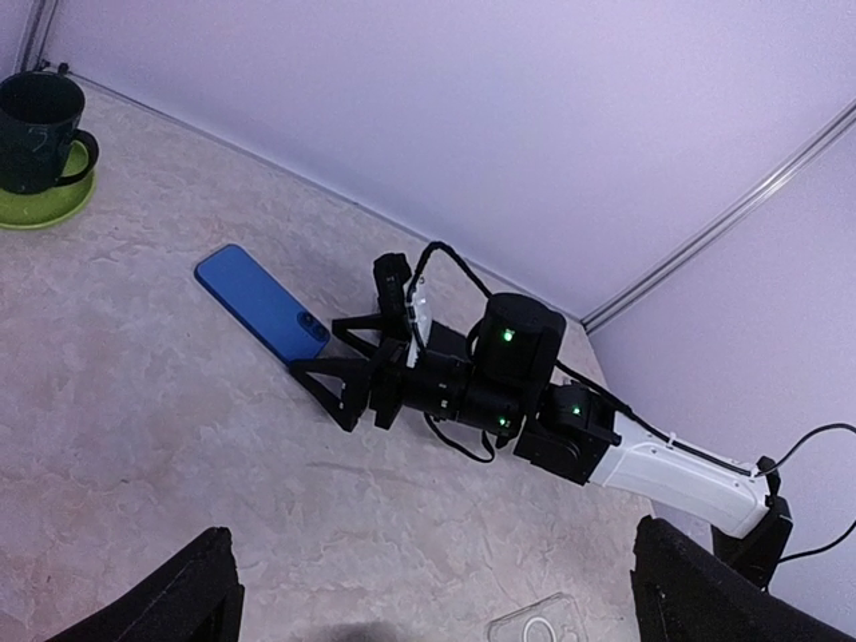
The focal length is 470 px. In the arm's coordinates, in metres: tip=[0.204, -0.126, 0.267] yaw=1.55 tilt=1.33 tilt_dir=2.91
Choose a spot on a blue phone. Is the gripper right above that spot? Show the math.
Blue phone: pixel (230, 273)
Going straight down, the gripper lands at: (173, 622)
Gap right in the image: about -0.042 m (as if seen from straight overhead; perspective puts the point's pixel right of the landing spot)
Gap up in the image: about 0.316 m
Image right, in the arm's axes = (cos(yaw), sin(yaw)) = (cos(1.55), sin(1.55)) = (0.021, 1.000)
Image up, in the arm's axes = (-sin(yaw), cos(yaw)) = (-1.000, 0.021)
Move = gap right * image right + gap up * image up = -0.042 * (0.021, 1.000) + 0.316 * (-1.000, 0.021) = (-0.317, -0.035) m
Target = tip + move = (0.204, -0.126) + (-0.317, -0.035) = (-0.113, -0.161) m
Length of the move = sqrt((-0.317)^2 + (-0.035)^2) = 0.319 m
Lined up (within 0.02 m)? 0.319 >= 0.02, so no
